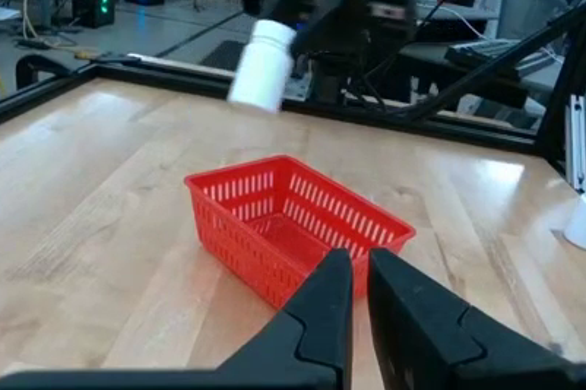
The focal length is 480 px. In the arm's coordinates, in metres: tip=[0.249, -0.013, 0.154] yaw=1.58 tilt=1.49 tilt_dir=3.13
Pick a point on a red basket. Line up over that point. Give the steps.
Red basket: at (276, 213)
Spot straight below the gripper: below the picture
Error right in the picture ~ -0.016 m
Error up in the picture ~ 0.302 m
Picture right, in the arm's axes = (cos(yaw), sin(yaw)) = (cos(1.58), sin(1.58)) = (-0.009, 1.000)
Picture up, in the arm's axes = (-sin(yaw), cos(yaw)) = (-1.000, -0.009)
Move = error right * picture right + error up * picture up = -0.016 * (-0.009, 1.000) + 0.302 * (-1.000, -0.009) = (-0.302, -0.019) m
Goal = tip + move = (0.249, -0.013) + (-0.302, -0.019) = (-0.053, -0.032) m
Length of the move = sqrt((-0.302)**2 + (-0.019)**2) = 0.303 m
Lined up to begin with (within 0.02 m)? 0.303 >= 0.02, so no
